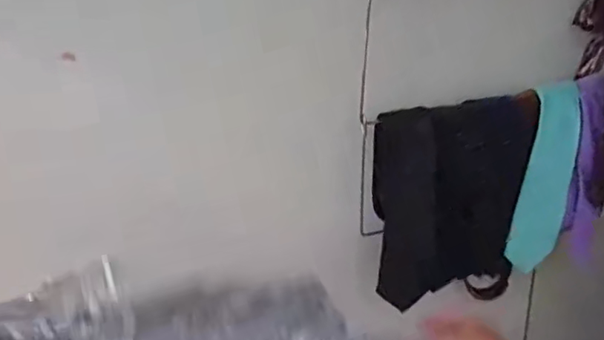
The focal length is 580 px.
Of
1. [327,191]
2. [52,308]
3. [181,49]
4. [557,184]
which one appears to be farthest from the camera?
[557,184]

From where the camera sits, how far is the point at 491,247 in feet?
2.69

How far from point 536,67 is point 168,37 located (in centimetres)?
47.7

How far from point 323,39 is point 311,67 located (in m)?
0.03

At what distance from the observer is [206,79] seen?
0.59 metres

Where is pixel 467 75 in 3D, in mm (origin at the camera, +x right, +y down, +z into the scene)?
(216, -124, 763)

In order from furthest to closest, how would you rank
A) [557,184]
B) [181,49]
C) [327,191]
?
[557,184] > [327,191] > [181,49]

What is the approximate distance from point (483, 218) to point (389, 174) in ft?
0.52

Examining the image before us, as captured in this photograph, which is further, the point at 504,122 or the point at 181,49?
the point at 504,122

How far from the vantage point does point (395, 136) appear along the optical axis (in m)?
0.72

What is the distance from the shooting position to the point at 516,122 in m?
0.74

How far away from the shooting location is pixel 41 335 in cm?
40.3

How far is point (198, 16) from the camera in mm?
582

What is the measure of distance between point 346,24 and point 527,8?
0.27 m

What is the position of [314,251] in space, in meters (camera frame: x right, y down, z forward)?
(0.016, 0.098, 0.706)

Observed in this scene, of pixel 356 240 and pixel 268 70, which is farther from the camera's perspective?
pixel 356 240

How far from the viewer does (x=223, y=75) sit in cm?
59.6

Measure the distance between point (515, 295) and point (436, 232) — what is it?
252 mm

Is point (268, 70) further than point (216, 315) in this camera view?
Yes

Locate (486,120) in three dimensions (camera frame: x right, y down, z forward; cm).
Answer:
(23.4, -6.3, 74.0)

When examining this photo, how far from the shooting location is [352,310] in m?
0.76

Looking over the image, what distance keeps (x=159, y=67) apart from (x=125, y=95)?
43mm

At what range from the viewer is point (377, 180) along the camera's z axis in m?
0.74
